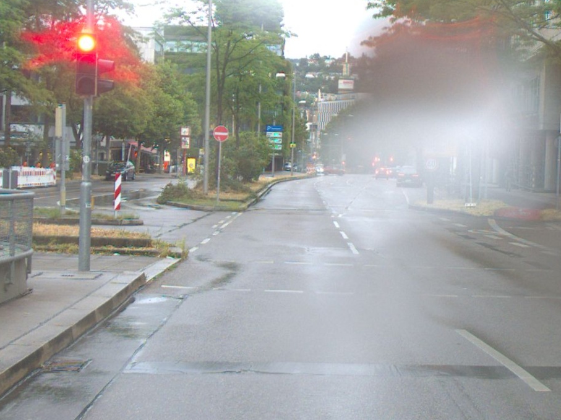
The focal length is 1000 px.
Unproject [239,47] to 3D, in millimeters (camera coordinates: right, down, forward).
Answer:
(-2182, -8240, 52924)

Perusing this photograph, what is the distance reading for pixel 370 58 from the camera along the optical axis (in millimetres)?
42466

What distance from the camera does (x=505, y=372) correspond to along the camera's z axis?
313 inches

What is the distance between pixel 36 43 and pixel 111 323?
5537 centimetres

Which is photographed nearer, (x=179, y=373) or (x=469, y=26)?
(x=179, y=373)

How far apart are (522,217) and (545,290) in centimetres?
2328

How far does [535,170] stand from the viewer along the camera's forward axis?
67.7m

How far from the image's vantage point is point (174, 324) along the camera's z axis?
10393 millimetres

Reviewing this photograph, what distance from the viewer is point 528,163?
70.4 meters

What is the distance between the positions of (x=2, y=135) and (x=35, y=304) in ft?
236

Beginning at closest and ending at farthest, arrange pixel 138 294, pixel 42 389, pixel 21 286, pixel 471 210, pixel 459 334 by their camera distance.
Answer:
pixel 42 389 < pixel 459 334 < pixel 21 286 < pixel 138 294 < pixel 471 210

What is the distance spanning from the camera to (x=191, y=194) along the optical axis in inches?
1690

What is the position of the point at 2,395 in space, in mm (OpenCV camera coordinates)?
(-1876, 1196, 6882)

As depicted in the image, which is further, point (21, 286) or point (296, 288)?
point (296, 288)

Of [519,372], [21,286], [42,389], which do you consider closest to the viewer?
[42,389]

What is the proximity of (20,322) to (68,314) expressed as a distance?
0.70m

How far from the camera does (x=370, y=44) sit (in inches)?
1896

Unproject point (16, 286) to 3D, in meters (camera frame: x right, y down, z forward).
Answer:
(-2.76, 0.77, 10.63)

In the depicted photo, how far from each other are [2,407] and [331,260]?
11.5 meters

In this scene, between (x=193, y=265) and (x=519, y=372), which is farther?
(x=193, y=265)

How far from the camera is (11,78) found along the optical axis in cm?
5294

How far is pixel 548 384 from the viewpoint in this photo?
296 inches

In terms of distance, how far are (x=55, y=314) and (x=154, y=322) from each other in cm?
112
